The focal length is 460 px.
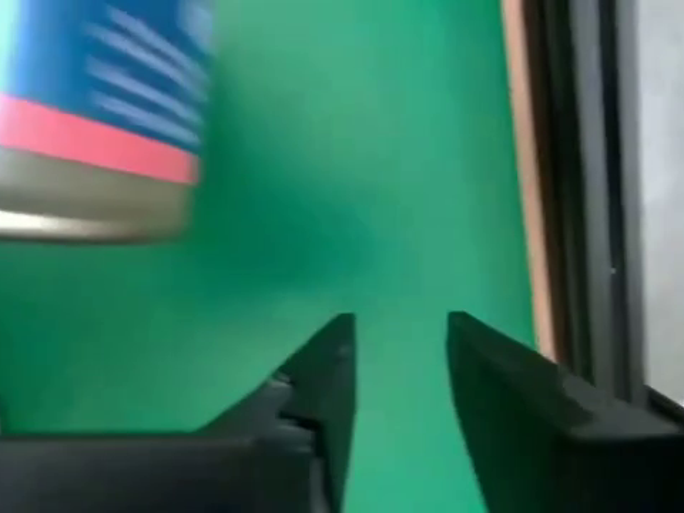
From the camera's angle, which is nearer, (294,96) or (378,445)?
(294,96)

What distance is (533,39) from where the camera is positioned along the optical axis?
126mm

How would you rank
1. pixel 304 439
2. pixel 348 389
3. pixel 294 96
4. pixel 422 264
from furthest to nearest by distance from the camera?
1. pixel 422 264
2. pixel 294 96
3. pixel 348 389
4. pixel 304 439

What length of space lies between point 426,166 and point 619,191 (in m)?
0.06

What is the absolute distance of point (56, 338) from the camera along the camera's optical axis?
0.12 metres

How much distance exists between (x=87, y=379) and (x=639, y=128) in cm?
16.7

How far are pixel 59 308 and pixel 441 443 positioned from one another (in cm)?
12.2

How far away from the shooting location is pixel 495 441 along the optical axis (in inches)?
3.06

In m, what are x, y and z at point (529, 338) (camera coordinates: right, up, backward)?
(0.063, -0.028, -0.155)

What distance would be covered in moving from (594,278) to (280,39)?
0.11 m

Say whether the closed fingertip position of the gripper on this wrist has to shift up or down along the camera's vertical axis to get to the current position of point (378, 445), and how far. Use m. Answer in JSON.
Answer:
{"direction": "down", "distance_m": 0.042}

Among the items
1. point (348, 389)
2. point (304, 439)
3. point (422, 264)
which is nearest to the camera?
point (304, 439)

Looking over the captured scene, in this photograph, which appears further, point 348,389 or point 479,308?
point 479,308

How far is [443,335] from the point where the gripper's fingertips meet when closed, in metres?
0.04

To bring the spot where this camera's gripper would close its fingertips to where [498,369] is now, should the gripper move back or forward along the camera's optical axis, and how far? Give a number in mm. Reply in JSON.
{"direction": "back", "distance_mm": 33}

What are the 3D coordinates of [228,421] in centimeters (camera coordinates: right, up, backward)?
(-1.4, -2.1, -6.0)

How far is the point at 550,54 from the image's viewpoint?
0.13 meters

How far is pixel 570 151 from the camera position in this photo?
13.1 centimetres

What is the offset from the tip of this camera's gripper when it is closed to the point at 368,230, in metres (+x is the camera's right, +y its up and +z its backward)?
(-0.006, 0.026, -0.023)

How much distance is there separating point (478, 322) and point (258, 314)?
0.06m

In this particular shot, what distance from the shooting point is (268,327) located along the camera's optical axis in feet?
0.43

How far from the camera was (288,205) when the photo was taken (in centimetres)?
12.4

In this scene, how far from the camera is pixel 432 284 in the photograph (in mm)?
141

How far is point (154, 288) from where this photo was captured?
0.396 ft

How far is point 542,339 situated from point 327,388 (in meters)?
0.11

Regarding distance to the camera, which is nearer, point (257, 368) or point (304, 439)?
point (304, 439)

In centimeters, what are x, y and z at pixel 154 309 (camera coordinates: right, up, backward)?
(-4.9, -1.4, -12.2)
